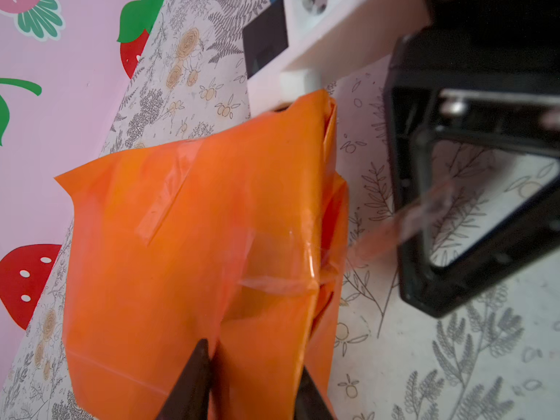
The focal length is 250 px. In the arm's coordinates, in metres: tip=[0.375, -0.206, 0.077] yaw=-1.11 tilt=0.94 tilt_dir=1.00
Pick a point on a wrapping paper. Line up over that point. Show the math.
Wrapping paper: at (190, 247)
Spot straight below the gripper: (248, 348)
Offset right in the image ≈ -0.028 m
Offset up in the image ≈ 0.038 m
Image right, in the arm's axes = (cos(yaw), sin(yaw)) = (cos(-1.11), sin(-1.11)) = (0.445, -0.896)
Image up, in the arm's axes = (-sin(yaw), cos(yaw)) = (0.896, 0.445)
Move = offset right × image right + offset up × image up = -0.028 × (0.445, -0.896) + 0.038 × (0.896, 0.445) = (0.022, 0.042) m
New position = tip + move = (0.375, -0.206) + (0.022, 0.042) = (0.397, -0.164) m
Length of the move = √(0.022² + 0.042²) = 0.047 m
Lined up to begin with (within 0.02 m)? 0.047 ≥ 0.02, so no
